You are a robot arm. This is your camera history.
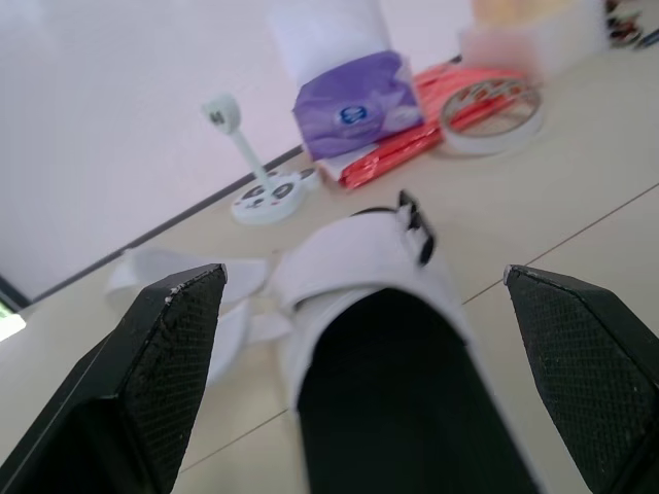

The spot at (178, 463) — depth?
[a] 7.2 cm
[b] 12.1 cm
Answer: [a] 7.2 cm
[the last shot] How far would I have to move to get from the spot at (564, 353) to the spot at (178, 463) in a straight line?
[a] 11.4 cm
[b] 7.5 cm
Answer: [b] 7.5 cm
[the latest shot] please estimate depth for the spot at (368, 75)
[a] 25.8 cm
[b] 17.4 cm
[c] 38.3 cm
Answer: [c] 38.3 cm
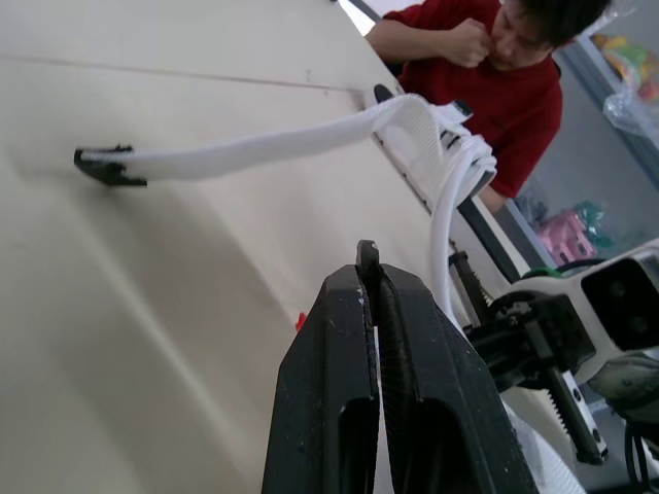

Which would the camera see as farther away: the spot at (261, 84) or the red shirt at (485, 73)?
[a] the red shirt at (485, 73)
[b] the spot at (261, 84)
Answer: [a] the red shirt at (485, 73)
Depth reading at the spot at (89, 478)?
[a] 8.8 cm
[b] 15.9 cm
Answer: [a] 8.8 cm
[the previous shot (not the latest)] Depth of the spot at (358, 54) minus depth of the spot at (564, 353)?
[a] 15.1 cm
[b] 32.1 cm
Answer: [b] 32.1 cm
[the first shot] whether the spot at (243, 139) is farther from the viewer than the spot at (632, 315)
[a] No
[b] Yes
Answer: [b] Yes
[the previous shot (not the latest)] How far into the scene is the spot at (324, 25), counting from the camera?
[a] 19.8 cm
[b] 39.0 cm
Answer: [b] 39.0 cm
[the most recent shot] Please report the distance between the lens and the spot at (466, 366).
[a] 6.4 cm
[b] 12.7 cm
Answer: [a] 6.4 cm
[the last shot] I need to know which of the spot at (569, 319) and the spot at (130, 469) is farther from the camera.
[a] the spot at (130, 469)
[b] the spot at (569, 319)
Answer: [b] the spot at (569, 319)
